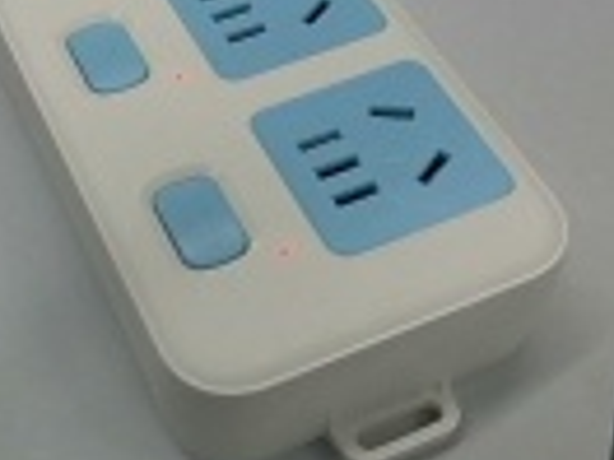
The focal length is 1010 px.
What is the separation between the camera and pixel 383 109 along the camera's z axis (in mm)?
181

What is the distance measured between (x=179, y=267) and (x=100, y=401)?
1.31 inches

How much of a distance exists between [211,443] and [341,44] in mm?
77

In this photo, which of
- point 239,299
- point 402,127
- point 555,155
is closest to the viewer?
point 239,299

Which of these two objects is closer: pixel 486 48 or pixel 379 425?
pixel 379 425

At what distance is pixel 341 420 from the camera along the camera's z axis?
166 millimetres

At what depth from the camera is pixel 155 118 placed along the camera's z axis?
0.18m

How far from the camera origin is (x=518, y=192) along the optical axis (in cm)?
17.1

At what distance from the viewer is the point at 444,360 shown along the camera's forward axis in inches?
6.57

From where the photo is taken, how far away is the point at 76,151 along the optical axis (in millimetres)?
173

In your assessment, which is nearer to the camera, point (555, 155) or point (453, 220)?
point (453, 220)

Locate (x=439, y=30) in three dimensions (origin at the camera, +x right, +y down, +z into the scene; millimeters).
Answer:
(29, -44, 237)

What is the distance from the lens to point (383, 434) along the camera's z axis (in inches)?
6.74

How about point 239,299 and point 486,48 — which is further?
point 486,48

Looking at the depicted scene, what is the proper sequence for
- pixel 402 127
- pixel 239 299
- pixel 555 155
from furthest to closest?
pixel 555 155, pixel 402 127, pixel 239 299

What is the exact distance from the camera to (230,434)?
0.16 metres

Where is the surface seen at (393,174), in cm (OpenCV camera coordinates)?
(1.4, -0.9, 17.2)

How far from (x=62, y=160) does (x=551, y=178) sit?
0.325 ft

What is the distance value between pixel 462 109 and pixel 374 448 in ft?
0.20

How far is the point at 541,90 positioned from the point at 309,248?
88 millimetres

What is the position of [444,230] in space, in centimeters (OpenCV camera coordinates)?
(2.1, 0.0, 16.5)

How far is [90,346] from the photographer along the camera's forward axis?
0.18 m
